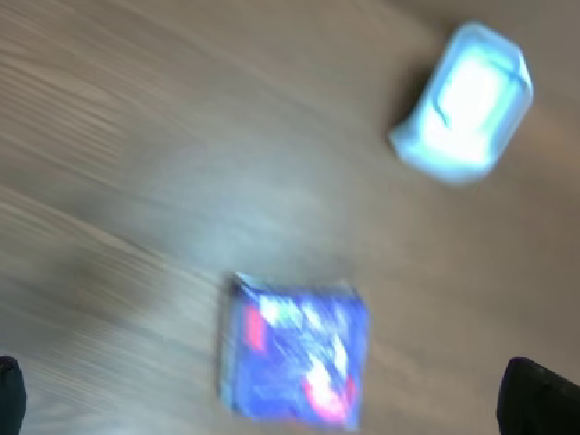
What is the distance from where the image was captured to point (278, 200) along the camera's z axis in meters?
0.477

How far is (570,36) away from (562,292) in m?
0.330

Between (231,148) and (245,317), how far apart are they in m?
0.172

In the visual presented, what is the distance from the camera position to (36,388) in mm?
393

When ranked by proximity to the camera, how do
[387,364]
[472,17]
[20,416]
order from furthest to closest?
[472,17]
[387,364]
[20,416]

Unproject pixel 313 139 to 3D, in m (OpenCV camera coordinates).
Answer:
(0.024, -0.084, 0.493)

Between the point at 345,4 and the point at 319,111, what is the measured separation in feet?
0.419

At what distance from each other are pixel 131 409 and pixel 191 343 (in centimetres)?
8.3

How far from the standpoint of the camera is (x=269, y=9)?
483 millimetres

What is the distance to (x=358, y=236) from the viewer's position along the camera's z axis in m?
0.505

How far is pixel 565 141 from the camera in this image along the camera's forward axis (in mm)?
607

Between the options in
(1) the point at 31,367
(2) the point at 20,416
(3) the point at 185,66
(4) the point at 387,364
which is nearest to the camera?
(2) the point at 20,416

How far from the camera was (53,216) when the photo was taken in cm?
40.4

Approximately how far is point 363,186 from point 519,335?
27.4cm

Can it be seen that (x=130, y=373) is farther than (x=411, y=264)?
No

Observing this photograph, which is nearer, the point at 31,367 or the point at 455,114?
the point at 31,367

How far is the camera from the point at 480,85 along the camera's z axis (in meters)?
0.470

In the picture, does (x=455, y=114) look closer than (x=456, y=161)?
Yes

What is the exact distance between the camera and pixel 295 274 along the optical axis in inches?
18.90

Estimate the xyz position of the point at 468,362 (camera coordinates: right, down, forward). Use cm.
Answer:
(20.8, 17.1, 54.6)

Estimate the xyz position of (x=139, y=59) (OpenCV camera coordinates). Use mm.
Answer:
(-149, -156, 436)

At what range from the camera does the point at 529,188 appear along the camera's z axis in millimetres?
585

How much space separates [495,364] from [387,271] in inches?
7.30
